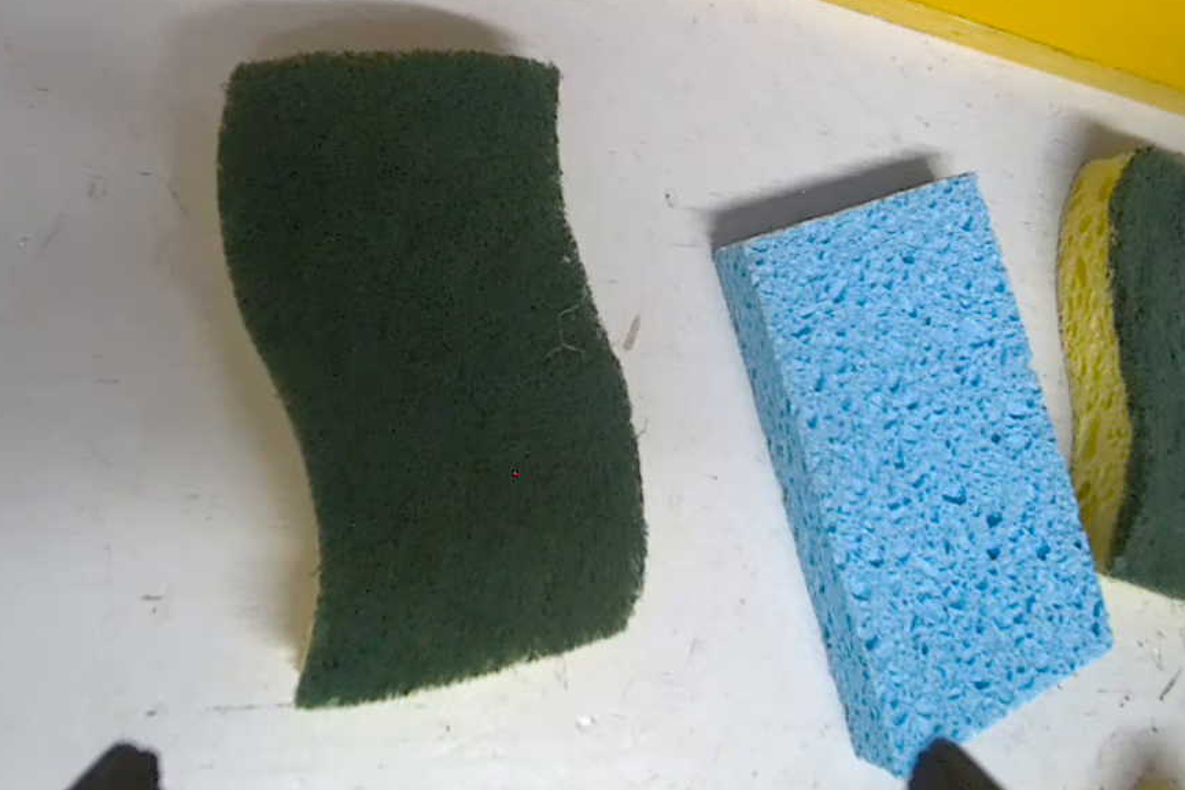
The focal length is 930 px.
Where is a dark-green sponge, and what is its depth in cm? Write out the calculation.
Position in the image: (425, 366)
Opposite edges: (274, 388), (605, 335)
Apparent size = sqrt((605 - 274)^2 + (388 - 335)^2) = 335 px
Real size ≈ 6.5 cm
Distance = focal length * real size / apparent size = 930 * 6.5 / 335 = 18.0 cm
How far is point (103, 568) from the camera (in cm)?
17.2
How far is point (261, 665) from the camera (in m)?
0.180
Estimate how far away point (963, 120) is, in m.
0.260
